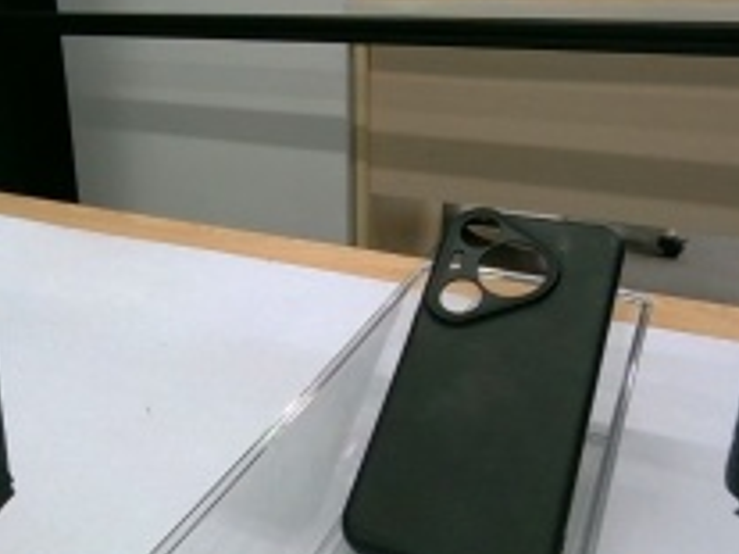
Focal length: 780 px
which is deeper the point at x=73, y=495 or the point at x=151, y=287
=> The point at x=151, y=287.
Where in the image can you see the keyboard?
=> I can't answer that: there isn't a keyboard in the photo.
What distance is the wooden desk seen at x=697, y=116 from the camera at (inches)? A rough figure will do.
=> Approx. 55 in.
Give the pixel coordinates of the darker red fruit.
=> I can't tell, because I don't see any darker red fruit.
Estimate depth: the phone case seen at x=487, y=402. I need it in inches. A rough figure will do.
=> Approx. 12 in.
